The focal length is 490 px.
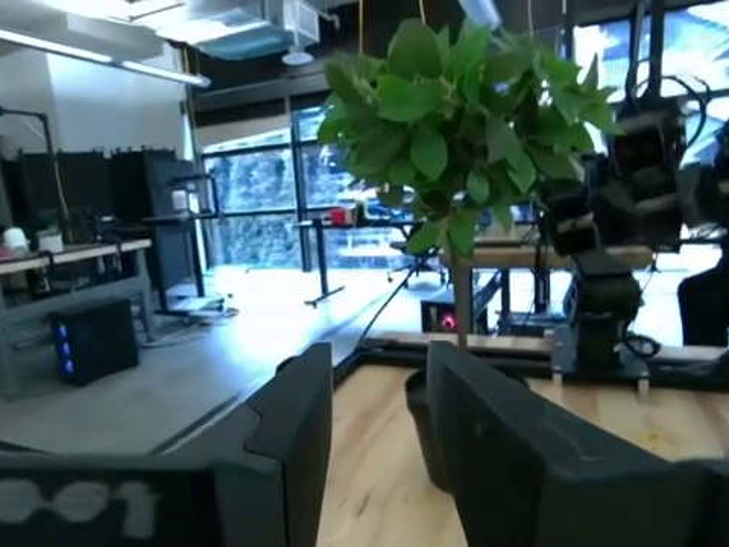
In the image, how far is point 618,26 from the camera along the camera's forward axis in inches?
147.55

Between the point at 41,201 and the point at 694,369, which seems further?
the point at 41,201

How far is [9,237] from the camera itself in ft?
9.974

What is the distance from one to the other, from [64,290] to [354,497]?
11.785ft

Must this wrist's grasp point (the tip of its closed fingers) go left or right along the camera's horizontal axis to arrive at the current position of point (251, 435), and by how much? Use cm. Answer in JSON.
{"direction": "left", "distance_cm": 1.9}

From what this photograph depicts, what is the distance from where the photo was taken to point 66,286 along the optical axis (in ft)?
11.163

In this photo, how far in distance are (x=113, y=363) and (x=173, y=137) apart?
2.960m

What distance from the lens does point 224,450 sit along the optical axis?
0.060 metres

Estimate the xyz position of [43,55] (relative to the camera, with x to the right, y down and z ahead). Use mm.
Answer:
(-2909, -1973, 4276)

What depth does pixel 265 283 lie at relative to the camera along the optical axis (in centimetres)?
529.2

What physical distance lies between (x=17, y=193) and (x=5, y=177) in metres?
0.146

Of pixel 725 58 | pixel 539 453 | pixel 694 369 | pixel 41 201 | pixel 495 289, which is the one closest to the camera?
pixel 539 453

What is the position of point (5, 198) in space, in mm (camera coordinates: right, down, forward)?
(-2629, -550, 3434)

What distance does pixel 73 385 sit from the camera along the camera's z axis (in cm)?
314.4

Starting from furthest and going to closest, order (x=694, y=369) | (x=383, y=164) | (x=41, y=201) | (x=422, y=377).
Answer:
(x=41, y=201) → (x=694, y=369) → (x=422, y=377) → (x=383, y=164)

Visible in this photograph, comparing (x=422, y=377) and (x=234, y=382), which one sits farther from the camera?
(x=234, y=382)

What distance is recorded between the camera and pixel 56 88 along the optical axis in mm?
4361

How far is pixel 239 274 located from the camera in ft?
17.879

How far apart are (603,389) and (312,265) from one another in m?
4.690

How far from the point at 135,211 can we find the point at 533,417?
4.867 m

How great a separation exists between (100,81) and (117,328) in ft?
9.146

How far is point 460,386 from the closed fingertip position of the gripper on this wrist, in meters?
0.028

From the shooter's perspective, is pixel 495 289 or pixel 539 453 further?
pixel 495 289

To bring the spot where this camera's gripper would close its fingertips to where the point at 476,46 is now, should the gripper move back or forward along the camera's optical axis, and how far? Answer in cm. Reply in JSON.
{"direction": "forward", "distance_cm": 24.7}

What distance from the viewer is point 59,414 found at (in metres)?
2.717

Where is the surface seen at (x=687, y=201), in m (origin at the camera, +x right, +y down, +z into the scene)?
(0.290, -0.065, 0.455)

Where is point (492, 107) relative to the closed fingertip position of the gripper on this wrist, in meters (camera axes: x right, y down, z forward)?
(0.087, -0.140, 0.250)
